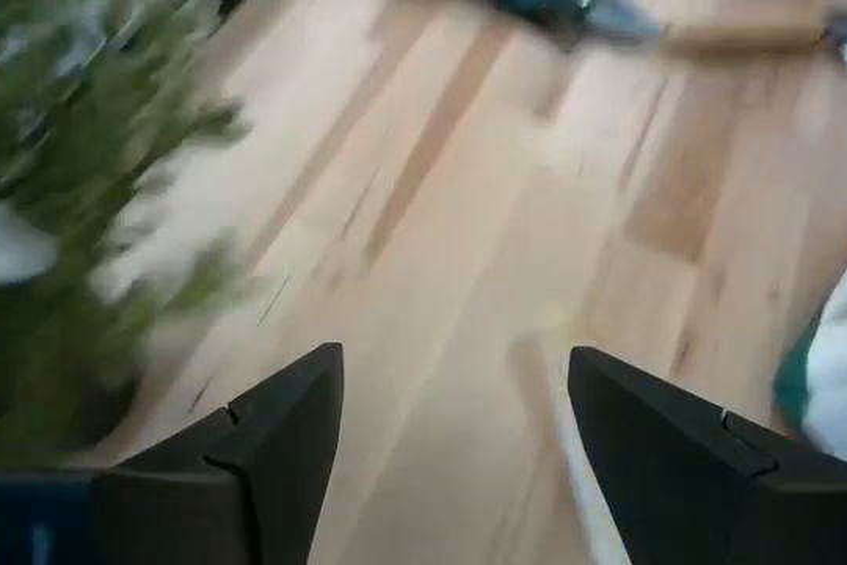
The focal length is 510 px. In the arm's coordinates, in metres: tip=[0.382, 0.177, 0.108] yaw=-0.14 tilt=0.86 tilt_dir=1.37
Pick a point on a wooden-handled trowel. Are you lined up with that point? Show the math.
Wooden-handled trowel: pixel (745, 38)
Going straight down, the gripper lands at: (420, 459)
Offset right in the image ≈ 0.188 m
Offset up in the image ≈ 0.229 m
Image right, in the arm's axes = (cos(yaw), sin(yaw)) = (cos(-0.14), sin(-0.14)) = (0.990, -0.140)
Image up, in the arm's axes = (-sin(yaw), cos(yaw)) = (0.140, 0.990)
Move = offset right × image right + offset up × image up = 0.188 × (0.990, -0.140) + 0.229 × (0.140, 0.990) = (0.218, 0.200) m
Goal = tip + move = (0.382, 0.177) + (0.218, 0.200) = (0.600, 0.377) m
Distance to move = √(0.218² + 0.200²) = 0.296 m
Lined up (within 0.02 m)? 0.296 ≥ 0.02, so no
